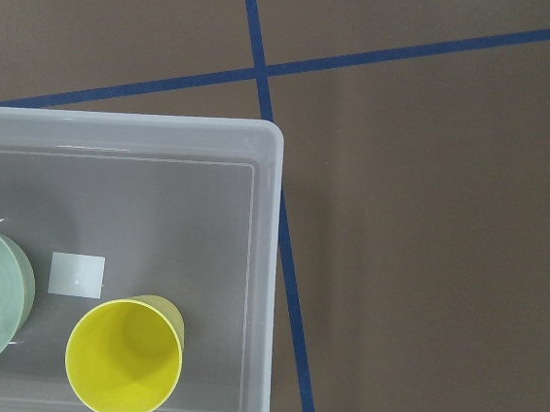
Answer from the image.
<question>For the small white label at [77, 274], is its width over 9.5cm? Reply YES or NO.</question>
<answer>NO</answer>
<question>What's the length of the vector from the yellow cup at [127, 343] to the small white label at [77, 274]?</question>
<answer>It comes to 7.2cm.</answer>
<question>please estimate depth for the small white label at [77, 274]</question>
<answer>38.7cm or so.</answer>
